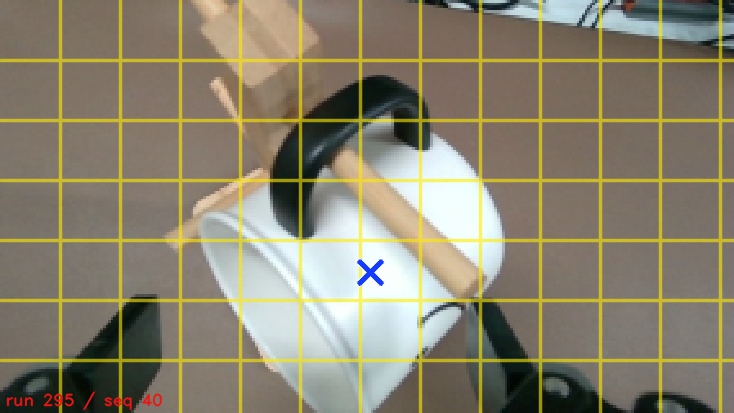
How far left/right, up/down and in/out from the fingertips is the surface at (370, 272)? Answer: Shift 2 centimetres to the right, 2 centimetres up and 0 centimetres forward.
